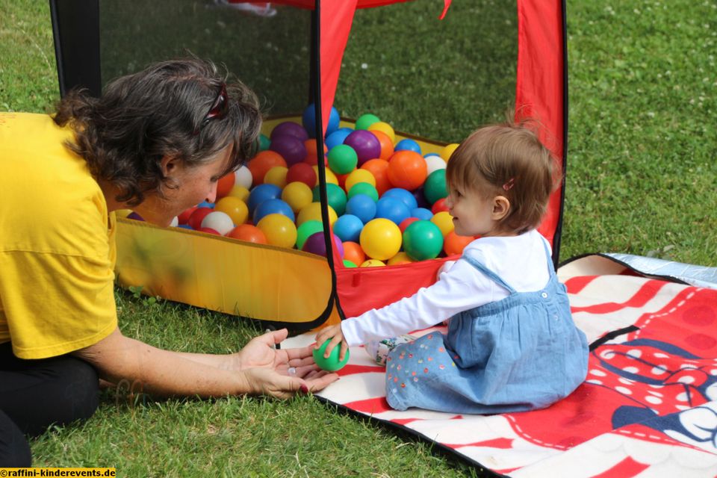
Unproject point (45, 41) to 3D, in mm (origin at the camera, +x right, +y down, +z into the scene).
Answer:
(-1871, -1180, 4621)

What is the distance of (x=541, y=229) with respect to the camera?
9.62ft

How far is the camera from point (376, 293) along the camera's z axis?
257 centimetres

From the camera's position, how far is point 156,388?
6.56 feet

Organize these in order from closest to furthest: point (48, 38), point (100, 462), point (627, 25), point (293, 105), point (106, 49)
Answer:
1. point (100, 462)
2. point (106, 49)
3. point (293, 105)
4. point (48, 38)
5. point (627, 25)

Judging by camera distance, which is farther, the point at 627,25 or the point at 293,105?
the point at 627,25

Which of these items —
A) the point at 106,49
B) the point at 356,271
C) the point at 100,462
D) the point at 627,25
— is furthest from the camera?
the point at 627,25

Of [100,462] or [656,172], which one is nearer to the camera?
[100,462]

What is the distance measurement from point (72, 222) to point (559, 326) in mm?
1300

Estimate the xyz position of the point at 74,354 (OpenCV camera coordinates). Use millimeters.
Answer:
(-693, 281, 1887)

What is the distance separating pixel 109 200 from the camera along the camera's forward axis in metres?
1.85

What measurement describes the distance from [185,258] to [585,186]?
7.10ft

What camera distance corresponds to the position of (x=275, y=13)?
378 centimetres

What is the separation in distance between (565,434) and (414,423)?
1.33ft

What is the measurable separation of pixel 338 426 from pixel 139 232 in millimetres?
1072

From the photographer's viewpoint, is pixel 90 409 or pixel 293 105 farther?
pixel 293 105

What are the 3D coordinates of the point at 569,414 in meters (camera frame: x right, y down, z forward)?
(0.59, 0.49, 2.17)

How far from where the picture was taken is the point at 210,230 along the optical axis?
2.65 metres

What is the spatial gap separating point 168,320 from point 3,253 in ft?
3.06

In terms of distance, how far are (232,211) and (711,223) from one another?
2.22 m

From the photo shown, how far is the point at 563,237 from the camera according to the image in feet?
11.2

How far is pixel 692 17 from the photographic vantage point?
612 centimetres

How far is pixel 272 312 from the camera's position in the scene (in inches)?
101
